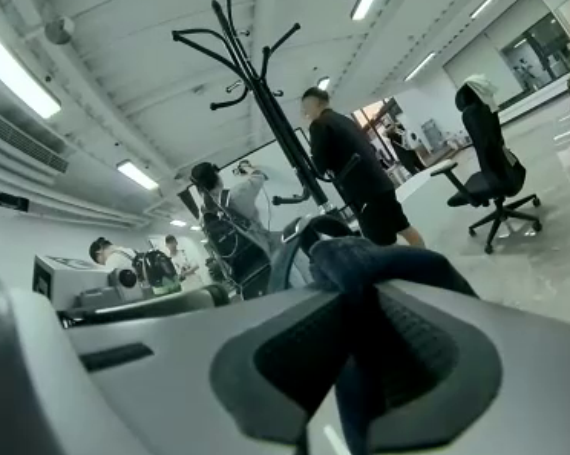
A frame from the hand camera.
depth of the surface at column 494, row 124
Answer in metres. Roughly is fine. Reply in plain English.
Somewhere near 1.0 m.
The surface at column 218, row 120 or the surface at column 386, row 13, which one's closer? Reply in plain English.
The surface at column 386, row 13 is in front.
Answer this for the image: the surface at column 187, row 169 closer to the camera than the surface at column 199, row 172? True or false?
False.
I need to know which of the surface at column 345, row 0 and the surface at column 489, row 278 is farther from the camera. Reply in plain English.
My answer is the surface at column 345, row 0.
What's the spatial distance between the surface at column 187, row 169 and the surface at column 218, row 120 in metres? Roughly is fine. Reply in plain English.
I get 1.4 m.
